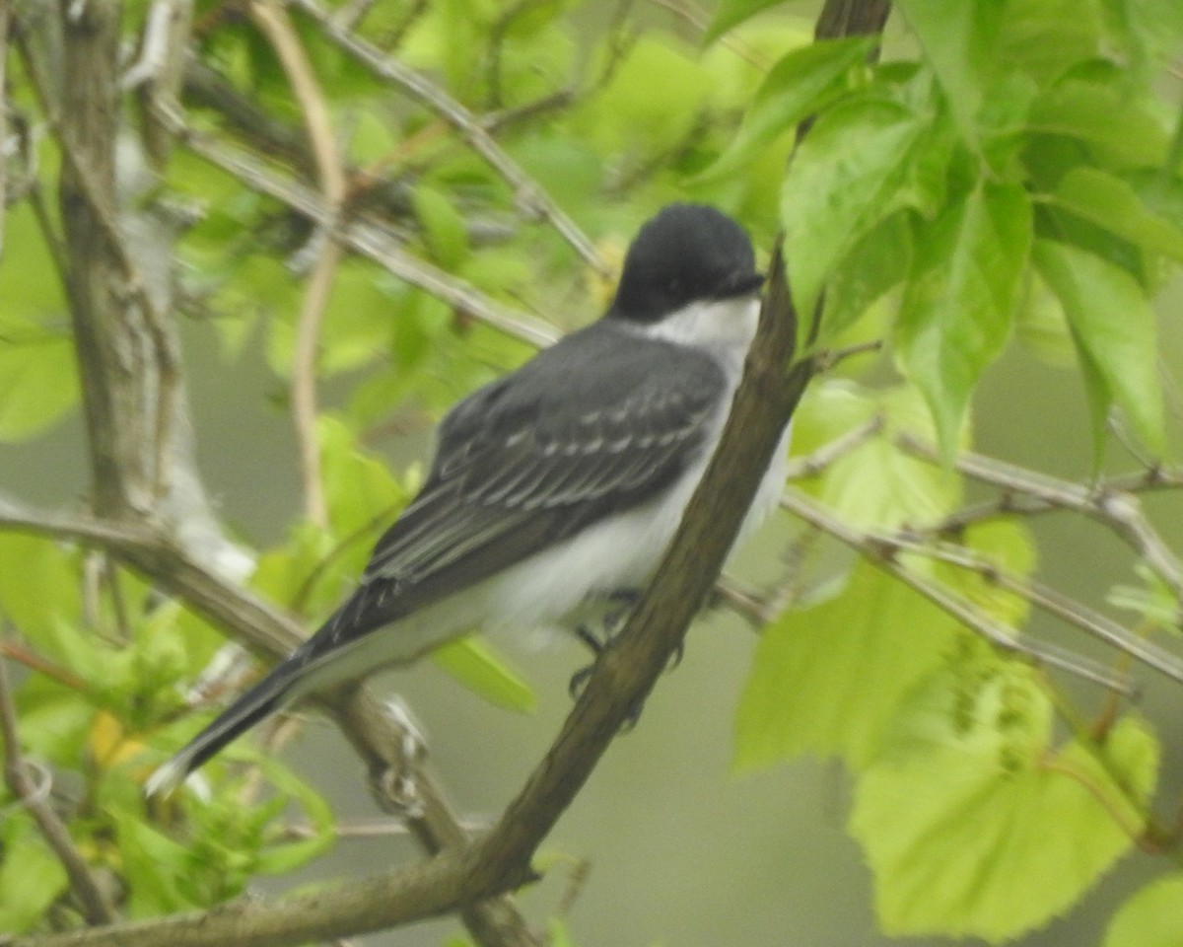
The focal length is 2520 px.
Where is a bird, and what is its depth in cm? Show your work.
Location: (548, 478)
Endpoints: (150, 791), (761, 274)
Apparent size = √((761 - 150)² + (791 - 274)²) = 800 px
Actual size ≈ 17.8 cm
Distance from the camera = focal length · actual size / apparent size = 2520 · 17.8 / 800 = 56.1 cm
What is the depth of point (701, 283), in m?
0.590
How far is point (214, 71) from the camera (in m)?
0.573
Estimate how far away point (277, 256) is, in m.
0.562
